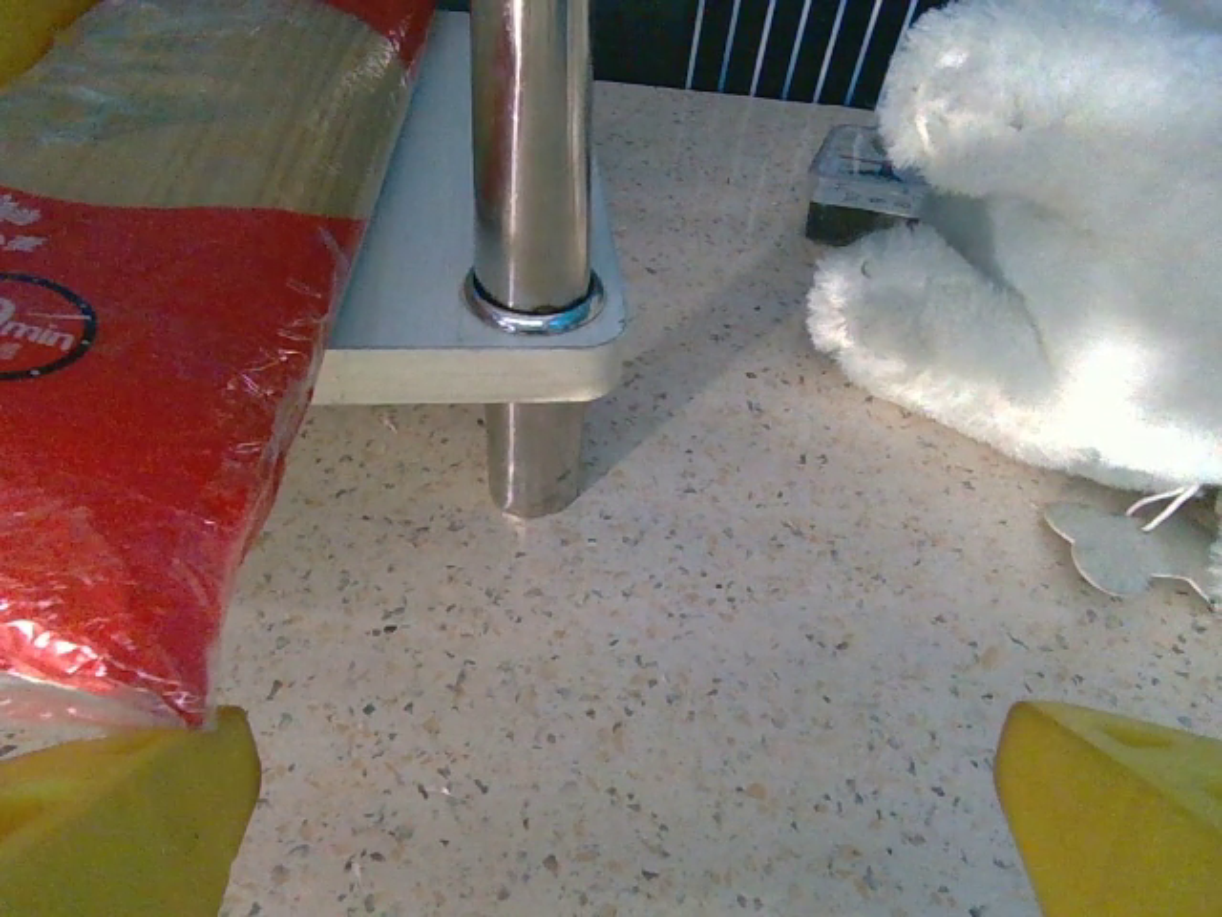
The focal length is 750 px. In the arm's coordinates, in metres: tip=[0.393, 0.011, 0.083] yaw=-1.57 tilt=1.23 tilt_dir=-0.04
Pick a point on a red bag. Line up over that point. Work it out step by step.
Red bag: at (163, 329)
Where the gripper would land: (581, 901)
Offset right in the picture ≈ -0.070 m
Offset up in the picture ≈ 0.049 m
Picture right, in the arm's axes = (cos(yaw), sin(yaw)) = (cos(-1.57), sin(-1.57)) = (0.001, -1.000)
Picture up, in the arm's axes = (-sin(yaw), cos(yaw)) = (1.000, 0.001)
Move = offset right * picture right + offset up * picture up = -0.070 * (0.001, -1.000) + 0.049 * (1.000, 0.001) = (0.049, 0.070) m
Target = tip + move = (0.393, 0.011) + (0.049, 0.070) = (0.442, 0.081) m
Distance to move = sqrt(0.049^2 + 0.070^2) = 0.085 m
Lined up to begin with (within 0.02 m)? 0.085 >= 0.02, so no
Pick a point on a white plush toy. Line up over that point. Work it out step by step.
White plush toy: at (1045, 314)
Where the gripper would land: (581, 901)
Offset right in the picture ≈ 0.120 m
Offset up in the picture ≈ 0.134 m
Picture right, in the arm's axes = (cos(yaw), sin(yaw)) = (cos(-1.57), sin(-1.57)) = (0.001, -1.000)
Picture up, in the arm's axes = (-sin(yaw), cos(yaw)) = (1.000, 0.001)
Move = offset right * picture right + offset up * picture up = 0.120 * (0.001, -1.000) + 0.134 * (1.000, 0.001) = (0.134, -0.120) m
Target = tip + move = (0.393, 0.011) + (0.134, -0.120) = (0.527, -0.109) m
Distance to move = sqrt(0.134^2 + (-0.120)^2) = 0.180 m
Lined up to begin with (within 0.02 m)? 0.180 >= 0.02, so no
